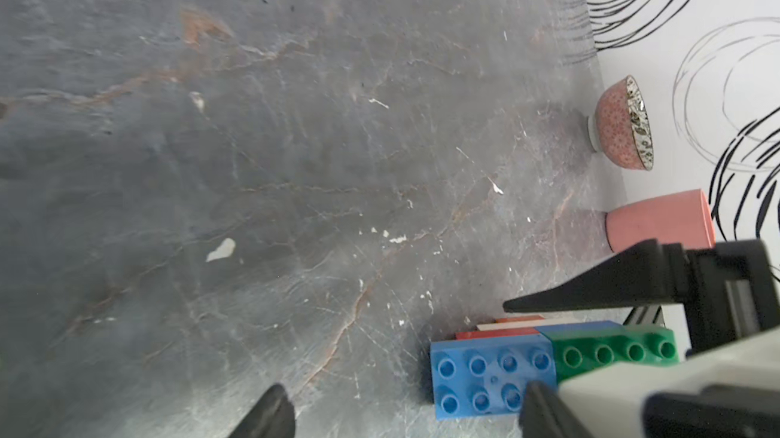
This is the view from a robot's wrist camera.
Relative to the gripper, the blue brick at <488, 380> is on the right.
Laterally, the green brick at <612, 349> lies away from the gripper tips by 102 millimeters right.
Only counting the approach direction, the blue brick at <488, 380> is forward of the fingertip plane by 74 millimeters.
From where the picture was taken, the green brick at <612, 349> is about 196 millimeters away.
